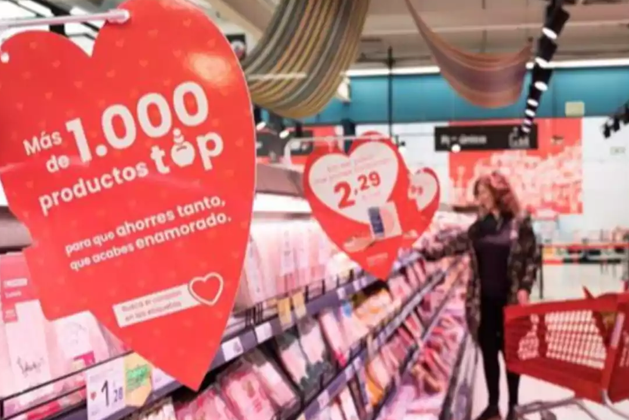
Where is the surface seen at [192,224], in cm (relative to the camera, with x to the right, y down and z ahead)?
(-16, 2, 113)

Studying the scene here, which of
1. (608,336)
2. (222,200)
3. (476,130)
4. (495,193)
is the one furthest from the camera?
(476,130)

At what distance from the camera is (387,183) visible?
3.52 metres

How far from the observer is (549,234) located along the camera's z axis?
17096 mm

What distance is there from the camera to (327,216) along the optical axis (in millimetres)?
3243

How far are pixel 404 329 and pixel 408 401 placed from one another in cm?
55

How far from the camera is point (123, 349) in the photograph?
155 centimetres

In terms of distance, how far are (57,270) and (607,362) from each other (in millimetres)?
3739

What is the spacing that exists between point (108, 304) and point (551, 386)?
7350 mm

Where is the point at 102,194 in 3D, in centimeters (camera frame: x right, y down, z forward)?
(-28, -2, 112)

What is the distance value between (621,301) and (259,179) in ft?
7.02

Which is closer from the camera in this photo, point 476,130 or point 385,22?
point 385,22

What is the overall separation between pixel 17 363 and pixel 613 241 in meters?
17.2

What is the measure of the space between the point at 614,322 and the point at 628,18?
22.9ft

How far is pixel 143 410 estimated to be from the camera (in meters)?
1.73

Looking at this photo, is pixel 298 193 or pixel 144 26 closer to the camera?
pixel 144 26

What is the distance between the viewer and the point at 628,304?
424cm

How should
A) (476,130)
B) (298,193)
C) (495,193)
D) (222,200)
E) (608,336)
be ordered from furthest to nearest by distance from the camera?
(476,130) > (495,193) > (608,336) > (298,193) > (222,200)

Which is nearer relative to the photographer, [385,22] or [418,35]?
[385,22]

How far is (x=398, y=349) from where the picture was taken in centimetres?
478

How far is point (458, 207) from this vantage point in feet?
44.8

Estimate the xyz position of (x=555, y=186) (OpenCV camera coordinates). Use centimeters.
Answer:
(481, -48, 1718)

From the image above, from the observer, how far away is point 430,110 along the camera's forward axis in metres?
17.8
